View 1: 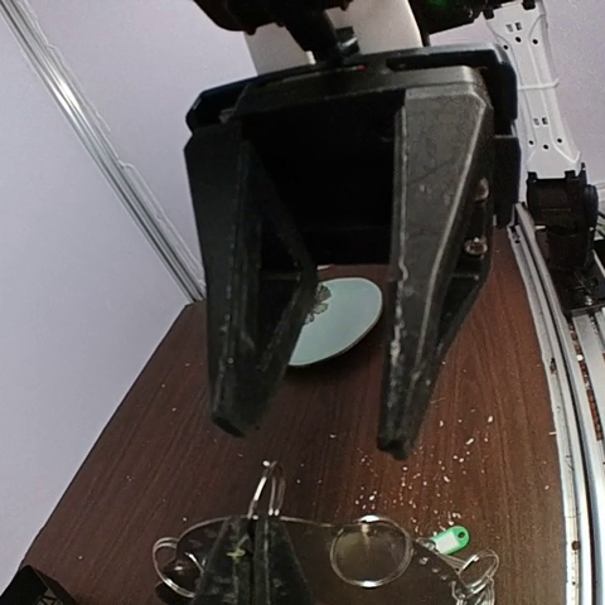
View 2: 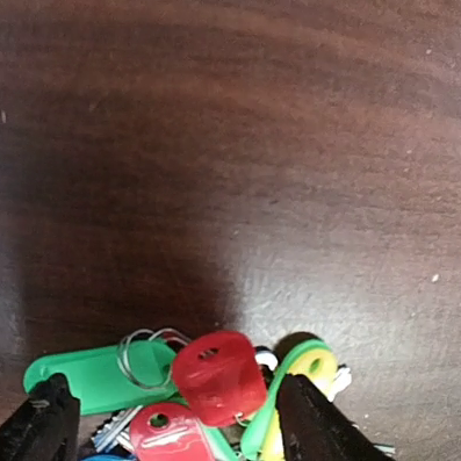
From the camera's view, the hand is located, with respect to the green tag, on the right.
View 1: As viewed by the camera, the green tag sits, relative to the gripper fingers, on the right.
